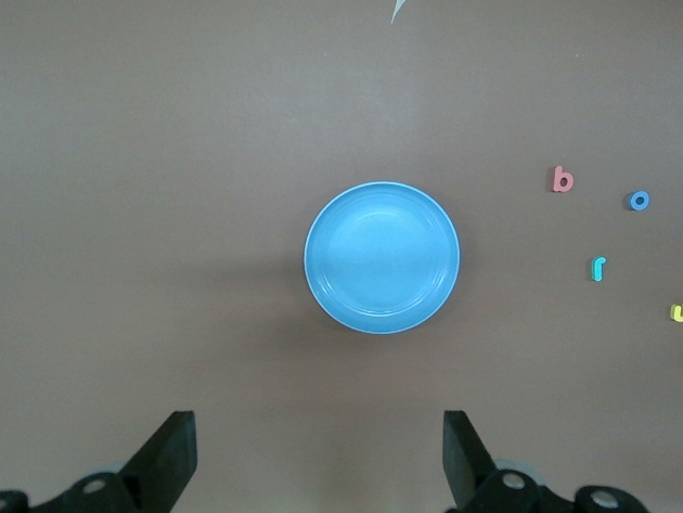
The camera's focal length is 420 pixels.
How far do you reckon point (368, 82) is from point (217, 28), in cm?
19 cm

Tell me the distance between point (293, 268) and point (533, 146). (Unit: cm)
35 cm

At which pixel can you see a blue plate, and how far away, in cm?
(381, 256), 55 cm

